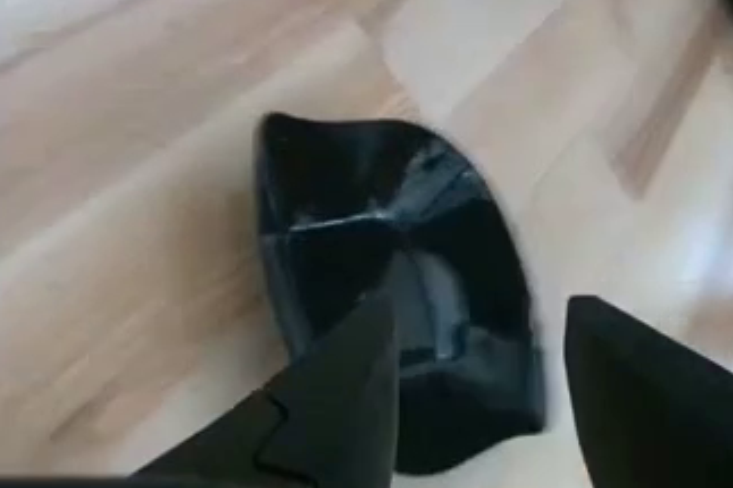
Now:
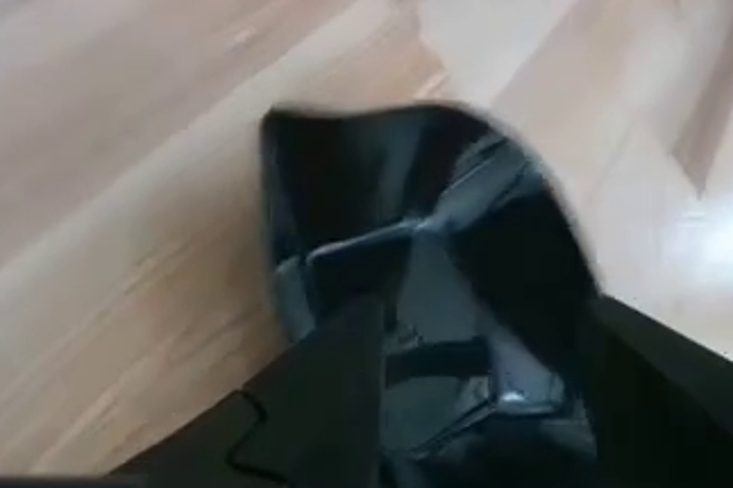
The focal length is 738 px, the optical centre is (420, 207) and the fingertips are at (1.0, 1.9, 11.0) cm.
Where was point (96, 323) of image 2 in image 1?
[98, 286]
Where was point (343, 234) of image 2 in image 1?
[317, 218]
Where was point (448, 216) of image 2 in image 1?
[400, 209]
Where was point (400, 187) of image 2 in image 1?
[364, 183]
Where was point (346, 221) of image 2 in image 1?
[320, 207]
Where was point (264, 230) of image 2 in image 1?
[253, 209]
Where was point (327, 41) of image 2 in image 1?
[310, 64]
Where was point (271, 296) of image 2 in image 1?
[257, 260]
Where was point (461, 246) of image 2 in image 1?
[414, 234]
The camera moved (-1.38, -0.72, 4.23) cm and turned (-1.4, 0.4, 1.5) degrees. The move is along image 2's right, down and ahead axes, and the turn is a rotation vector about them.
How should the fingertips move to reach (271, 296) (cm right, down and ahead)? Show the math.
Same point in image 1: (257, 260)
Lens distortion: small
With the camera's turn undone = (257, 260) rotated by (1.4, -0.4, -1.5) degrees = (253, 246)
Parallax in y = 246 - 296 = -50 px
Pixels from centre = 246 - 207 = 39 px
Depth = (focal length × move down - pixels from centre × move ahead) / parallax = (738 × (-0.72) - 39 × 4.23) / (-50) = (-531.36 - 164.97) / (-50) = -696.33 / (-50) = 13.9 cm
Right of the camera = (x - centre x) × depth / focal length = (271 - 420) × 13.9 / 738 = -2.8 cm
Down from the camera = (y - centre y) × depth / focal length = (296 - 207) × 13.9 / 738 = 1.7 cm
From the fingertips = (right, down, depth) - fingertips = (-2.8, 1.7, 13.9) - (1.0, 1.9, 11.0) = (-3.8, -0.2, 2.9) cm
Between the fingers? no
